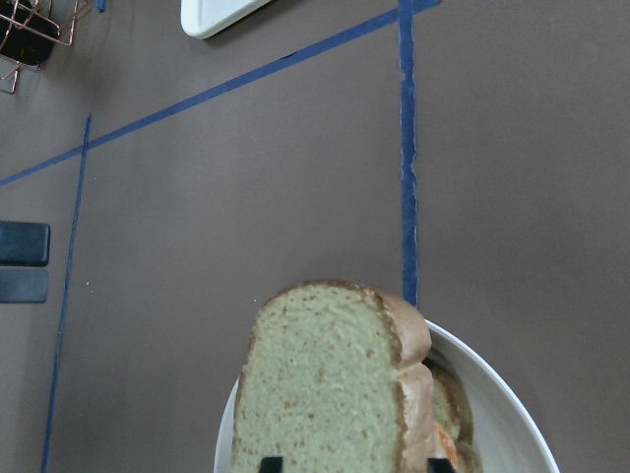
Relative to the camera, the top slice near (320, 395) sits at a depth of 21.1 cm.
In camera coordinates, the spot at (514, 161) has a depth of 23.5 cm.
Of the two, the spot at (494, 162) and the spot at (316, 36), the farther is the spot at (316, 36).
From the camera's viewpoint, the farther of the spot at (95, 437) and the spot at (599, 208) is the spot at (95, 437).
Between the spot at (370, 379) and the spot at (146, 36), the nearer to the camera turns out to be the spot at (370, 379).
